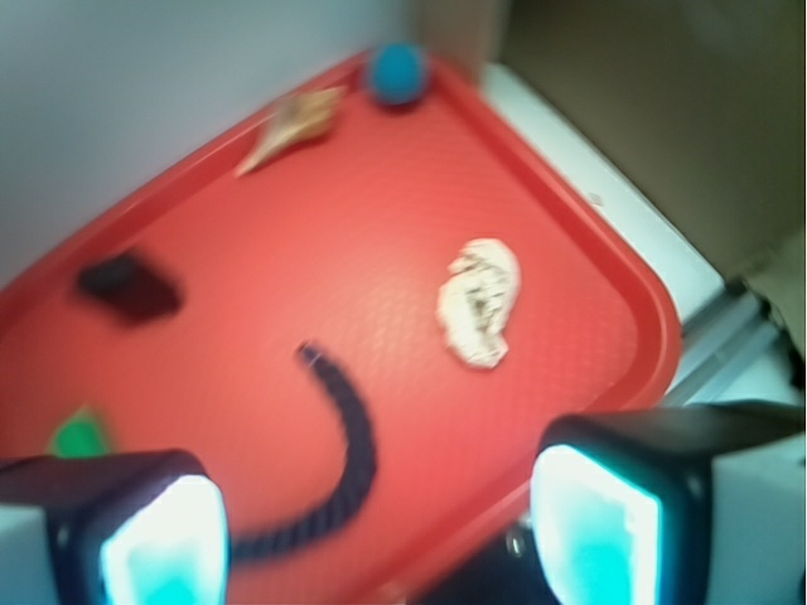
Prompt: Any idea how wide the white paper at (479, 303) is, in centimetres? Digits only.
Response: 4.3

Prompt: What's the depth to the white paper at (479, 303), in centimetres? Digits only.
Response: 23.9

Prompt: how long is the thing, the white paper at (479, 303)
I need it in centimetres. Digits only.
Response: 7.8

